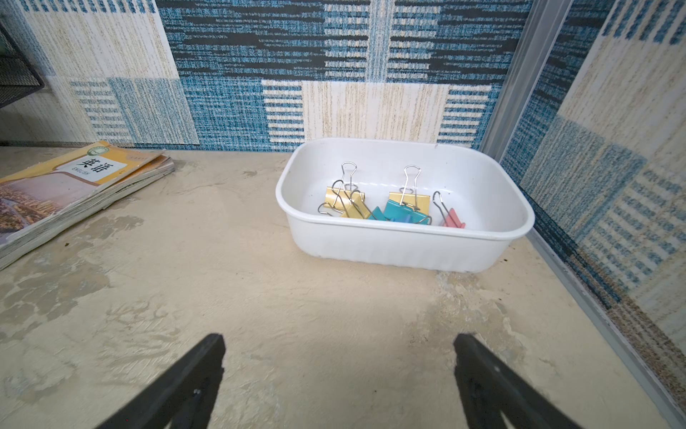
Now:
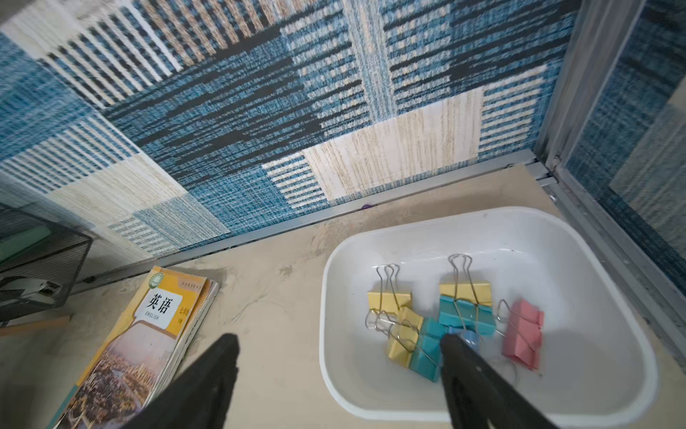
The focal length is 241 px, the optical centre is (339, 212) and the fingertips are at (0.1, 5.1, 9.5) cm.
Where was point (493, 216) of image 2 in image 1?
[442, 149]
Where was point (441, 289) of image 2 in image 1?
[389, 196]
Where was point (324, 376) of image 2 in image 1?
[278, 196]
